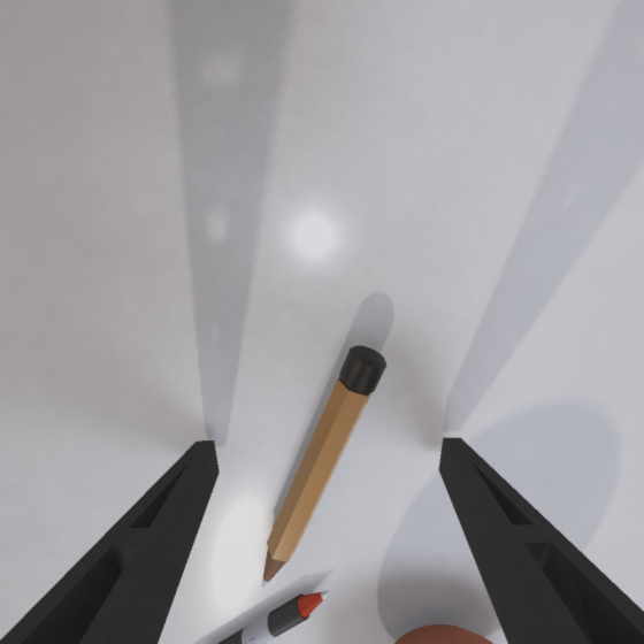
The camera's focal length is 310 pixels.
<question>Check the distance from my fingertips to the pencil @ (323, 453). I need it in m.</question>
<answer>0.007 m.</answer>
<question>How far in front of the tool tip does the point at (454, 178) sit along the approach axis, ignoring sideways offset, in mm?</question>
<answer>5 mm.</answer>
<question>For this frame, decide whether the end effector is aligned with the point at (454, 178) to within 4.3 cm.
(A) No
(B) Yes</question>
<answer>(A)</answer>
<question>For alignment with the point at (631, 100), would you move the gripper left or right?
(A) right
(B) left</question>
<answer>(A)</answer>
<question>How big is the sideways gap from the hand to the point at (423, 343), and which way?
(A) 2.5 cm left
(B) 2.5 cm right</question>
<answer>(B)</answer>
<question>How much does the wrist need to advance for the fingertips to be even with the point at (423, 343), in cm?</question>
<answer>0.5 cm.</answer>
